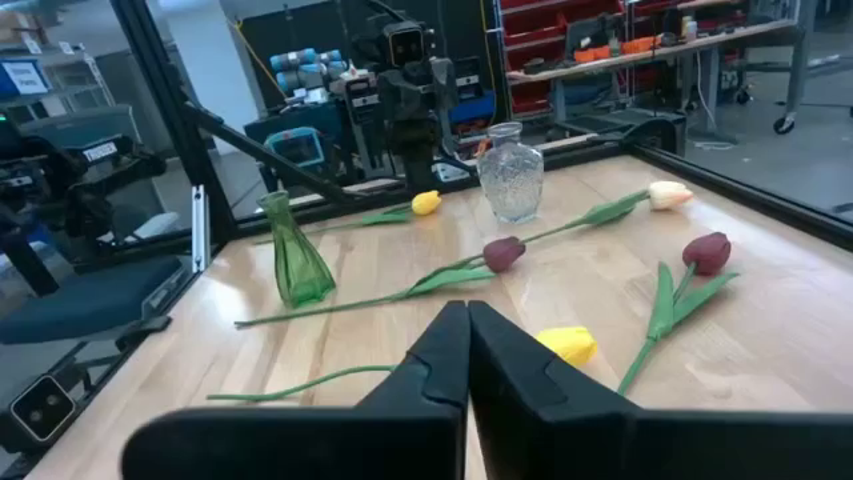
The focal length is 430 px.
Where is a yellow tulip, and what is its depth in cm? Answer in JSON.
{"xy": [569, 340], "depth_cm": 30.7}
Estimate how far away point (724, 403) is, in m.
0.273
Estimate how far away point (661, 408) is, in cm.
27.9
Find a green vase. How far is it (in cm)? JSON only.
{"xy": [303, 278], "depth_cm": 49.8}
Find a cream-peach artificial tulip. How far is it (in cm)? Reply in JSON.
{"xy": [671, 194], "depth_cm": 51.6}
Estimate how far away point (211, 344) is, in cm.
46.4
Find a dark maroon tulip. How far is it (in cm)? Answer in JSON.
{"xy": [709, 248], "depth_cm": 38.8}
